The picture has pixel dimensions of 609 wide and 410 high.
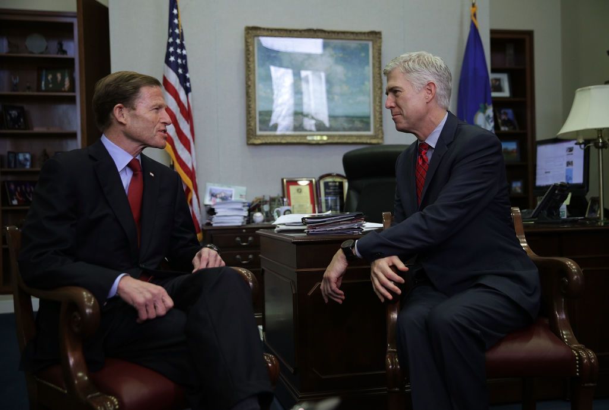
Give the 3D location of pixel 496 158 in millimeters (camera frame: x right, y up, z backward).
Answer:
(667, 161, -1898)

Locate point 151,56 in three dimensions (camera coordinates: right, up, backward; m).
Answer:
(-1.25, 1.22, -4.48)

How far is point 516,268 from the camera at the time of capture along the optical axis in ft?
5.97

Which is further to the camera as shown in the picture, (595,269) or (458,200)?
(595,269)

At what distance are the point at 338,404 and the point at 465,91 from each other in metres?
3.38

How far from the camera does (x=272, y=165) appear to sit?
185 inches

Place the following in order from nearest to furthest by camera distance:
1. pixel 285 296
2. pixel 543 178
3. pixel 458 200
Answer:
1. pixel 458 200
2. pixel 285 296
3. pixel 543 178

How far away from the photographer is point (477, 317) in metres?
1.65

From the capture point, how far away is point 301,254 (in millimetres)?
2268

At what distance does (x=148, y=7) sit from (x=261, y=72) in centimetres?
104

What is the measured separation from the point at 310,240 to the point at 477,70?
3239 millimetres

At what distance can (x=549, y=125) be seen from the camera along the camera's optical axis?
673 centimetres

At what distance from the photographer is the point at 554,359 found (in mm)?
1687

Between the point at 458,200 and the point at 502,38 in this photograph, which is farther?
the point at 502,38

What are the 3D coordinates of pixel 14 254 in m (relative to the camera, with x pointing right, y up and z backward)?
(-0.90, -0.16, -1.70)

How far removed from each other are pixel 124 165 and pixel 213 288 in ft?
1.95

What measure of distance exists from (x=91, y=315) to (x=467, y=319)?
1056 mm

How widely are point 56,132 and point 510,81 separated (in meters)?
5.45

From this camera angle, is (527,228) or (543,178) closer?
(527,228)

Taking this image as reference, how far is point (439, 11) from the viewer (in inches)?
194

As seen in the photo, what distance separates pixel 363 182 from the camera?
3254 mm

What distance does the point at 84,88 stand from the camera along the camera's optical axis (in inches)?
180

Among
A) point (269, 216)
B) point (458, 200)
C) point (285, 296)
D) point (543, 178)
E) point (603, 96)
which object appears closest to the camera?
point (458, 200)
